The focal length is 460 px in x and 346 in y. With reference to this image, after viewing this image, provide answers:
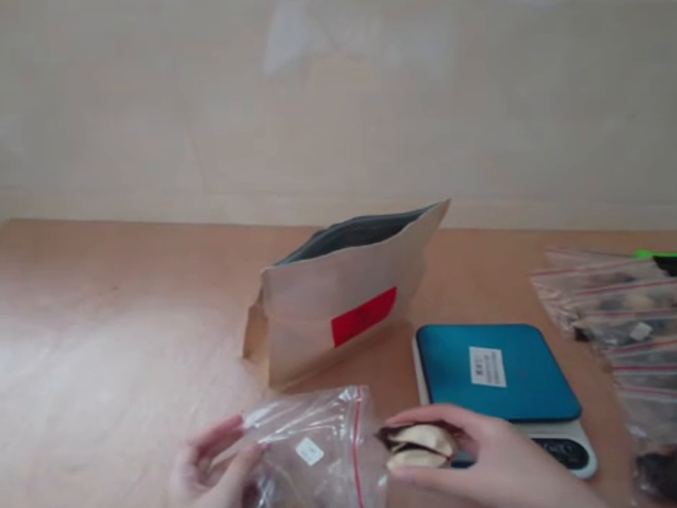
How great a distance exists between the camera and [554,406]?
1.292 ft

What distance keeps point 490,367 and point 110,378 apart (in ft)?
1.176

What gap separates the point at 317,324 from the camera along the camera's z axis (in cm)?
35.2

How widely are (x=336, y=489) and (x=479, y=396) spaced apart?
0.502 ft

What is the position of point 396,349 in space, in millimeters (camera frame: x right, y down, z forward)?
(60, 132, 481)

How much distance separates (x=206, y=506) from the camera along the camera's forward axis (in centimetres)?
29.9

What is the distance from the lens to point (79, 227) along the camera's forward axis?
66.1cm

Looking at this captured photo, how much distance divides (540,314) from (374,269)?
0.290 meters

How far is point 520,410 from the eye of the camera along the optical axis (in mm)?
391

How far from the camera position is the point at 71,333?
49.5 centimetres

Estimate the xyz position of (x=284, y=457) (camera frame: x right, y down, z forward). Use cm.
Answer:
(-4.0, 20.5, 35.8)

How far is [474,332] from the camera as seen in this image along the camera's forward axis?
46.8 cm

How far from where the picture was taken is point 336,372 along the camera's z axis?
0.458m

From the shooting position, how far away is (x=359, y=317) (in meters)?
0.376

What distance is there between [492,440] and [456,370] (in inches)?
5.30

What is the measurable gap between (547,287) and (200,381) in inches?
15.45

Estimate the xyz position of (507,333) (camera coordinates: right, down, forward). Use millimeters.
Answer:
(172, 107, 467)
